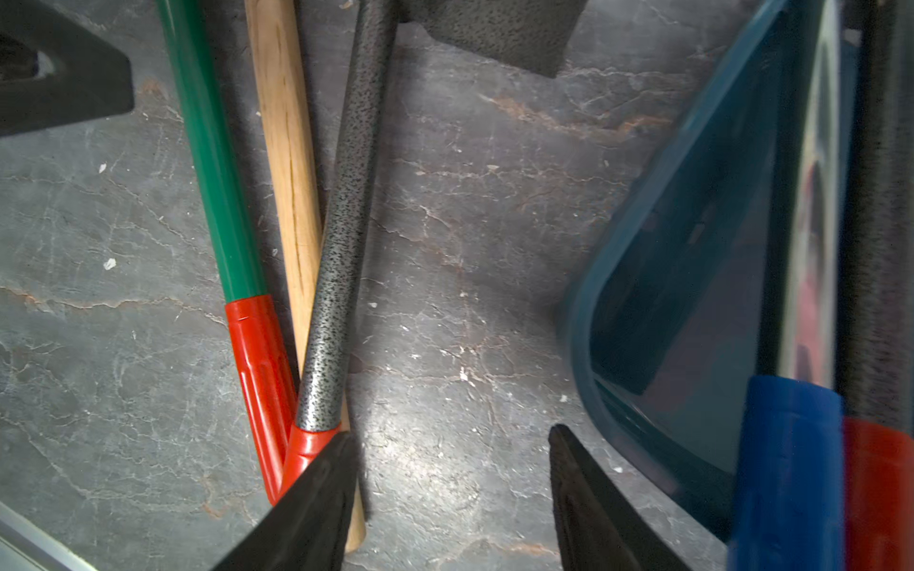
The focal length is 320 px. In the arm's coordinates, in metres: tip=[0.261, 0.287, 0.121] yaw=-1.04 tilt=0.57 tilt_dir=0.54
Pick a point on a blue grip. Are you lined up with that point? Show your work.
Blue grip: pixel (788, 496)
Going straight down, the gripper lands at: (451, 383)
Error right in the picture ≈ 0.119 m
Error up in the picture ≈ -0.017 m
Picture right, in the arm's axes = (cos(yaw), sin(yaw)) = (cos(-1.04), sin(-1.04)) = (0.506, -0.862)
Picture up, in the arm's axes = (-sin(yaw), cos(yaw)) = (0.862, 0.506)
Move = error right · picture right + error up · picture up = 0.119 · (0.506, -0.862) + (-0.017) · (0.862, 0.506) = (0.046, -0.111) m
Goal = tip + move = (0.261, 0.287) + (0.046, -0.111) = (0.307, 0.176) m
Distance to move = √(0.046² + (-0.111)²) = 0.120 m
Lined up (within 0.02 m)? 0.120 ≥ 0.02, so no
